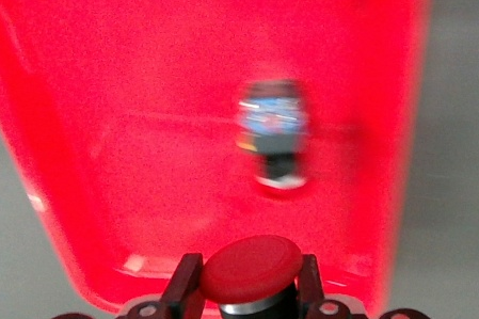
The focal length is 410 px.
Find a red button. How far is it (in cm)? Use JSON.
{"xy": [250, 269], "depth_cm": 14.3}
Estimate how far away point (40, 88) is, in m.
0.284
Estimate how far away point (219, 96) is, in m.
0.281
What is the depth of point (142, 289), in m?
0.383
